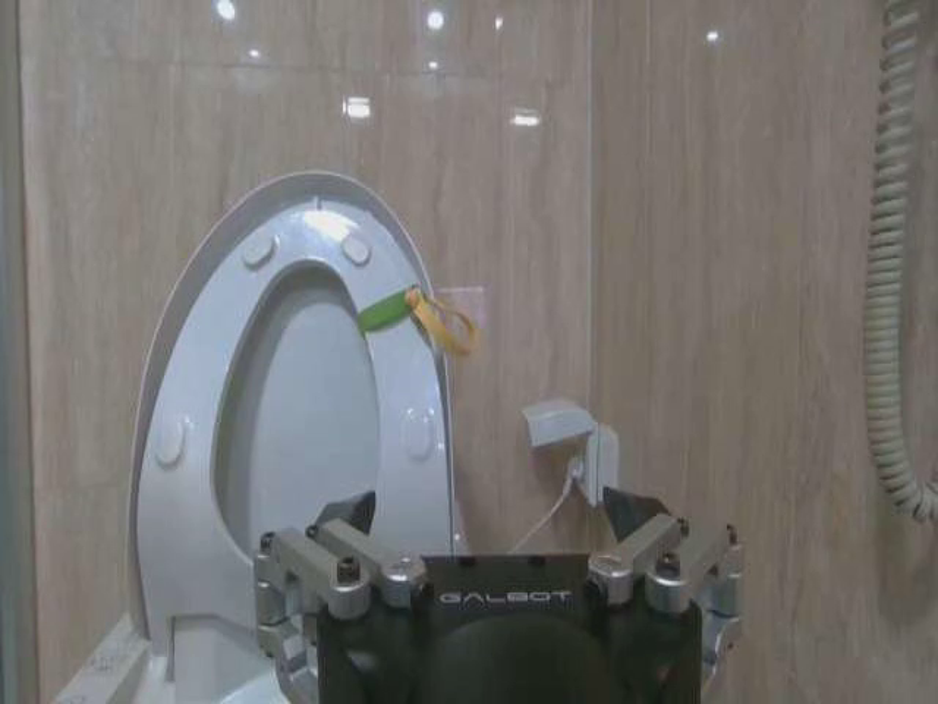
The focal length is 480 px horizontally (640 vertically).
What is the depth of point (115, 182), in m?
0.876
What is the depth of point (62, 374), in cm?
88.1
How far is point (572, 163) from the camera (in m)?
0.946
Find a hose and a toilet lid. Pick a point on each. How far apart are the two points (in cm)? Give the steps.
Hose: at (916, 497), depth ~ 29.2 cm
Toilet lid: at (274, 414), depth ~ 63.3 cm
Offset in the image plane ~ 54.1 cm
Depth offset = 63.3 - 29.2 = 34.1 cm
Total distance = sqrt(offset in the image plane**2 + depth offset**2) = sqrt(54.1**2 + 34.1**2) = 64.0 cm
